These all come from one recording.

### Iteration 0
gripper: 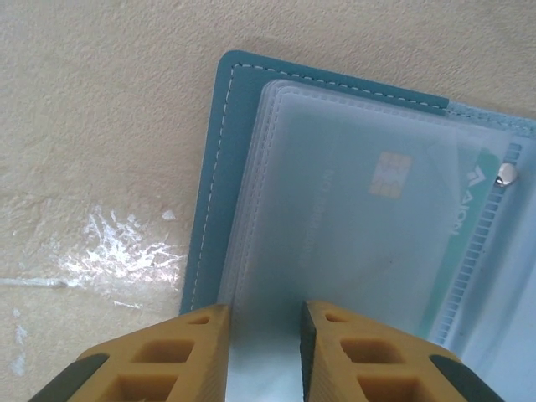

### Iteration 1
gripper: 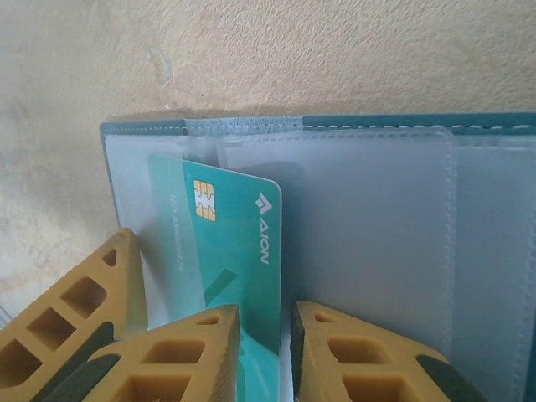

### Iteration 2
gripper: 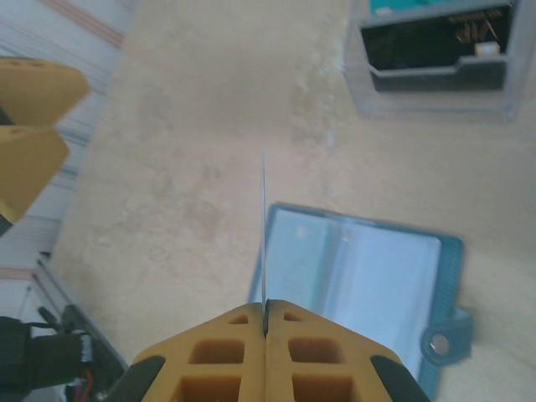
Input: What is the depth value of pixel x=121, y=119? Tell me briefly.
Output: From the viewpoint of this photo, pixel x=121, y=119 is 0.571m away.
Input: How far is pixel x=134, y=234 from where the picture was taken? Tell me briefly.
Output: Pixel x=134, y=234 is at a depth of 0.457m.
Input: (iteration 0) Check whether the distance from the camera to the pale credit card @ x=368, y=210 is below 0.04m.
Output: no
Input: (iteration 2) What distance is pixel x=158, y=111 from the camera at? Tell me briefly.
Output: In camera coordinates, pixel x=158, y=111 has a depth of 0.493m.
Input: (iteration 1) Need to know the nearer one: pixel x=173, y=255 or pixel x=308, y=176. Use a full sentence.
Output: Weighing pixel x=173, y=255 against pixel x=308, y=176 for camera distance, the nearer is pixel x=308, y=176.
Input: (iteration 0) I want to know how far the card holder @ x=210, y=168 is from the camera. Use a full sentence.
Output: Looking through the camera, the card holder @ x=210, y=168 is about 0.091m away.
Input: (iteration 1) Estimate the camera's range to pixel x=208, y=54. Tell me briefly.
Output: Along the camera's viewing axis, pixel x=208, y=54 is 0.094m out.
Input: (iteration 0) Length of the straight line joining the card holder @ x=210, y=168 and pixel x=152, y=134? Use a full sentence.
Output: The vector from the card holder @ x=210, y=168 to pixel x=152, y=134 has a length of 0.018m.
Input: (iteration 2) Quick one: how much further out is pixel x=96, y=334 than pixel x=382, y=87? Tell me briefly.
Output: Measured from the camera, pixel x=96, y=334 sits behind pixel x=382, y=87 by 0.203m.
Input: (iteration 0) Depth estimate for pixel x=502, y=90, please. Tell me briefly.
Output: The camera depth at pixel x=502, y=90 is 0.088m.
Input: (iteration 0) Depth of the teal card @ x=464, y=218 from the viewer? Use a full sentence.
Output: The range from the camera to the teal card @ x=464, y=218 is 0.093m.
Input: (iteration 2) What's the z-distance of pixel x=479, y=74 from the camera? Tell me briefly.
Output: The range from the camera to pixel x=479, y=74 is 0.200m.
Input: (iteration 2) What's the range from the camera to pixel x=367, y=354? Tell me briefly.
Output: In camera coordinates, pixel x=367, y=354 has a depth of 0.064m.
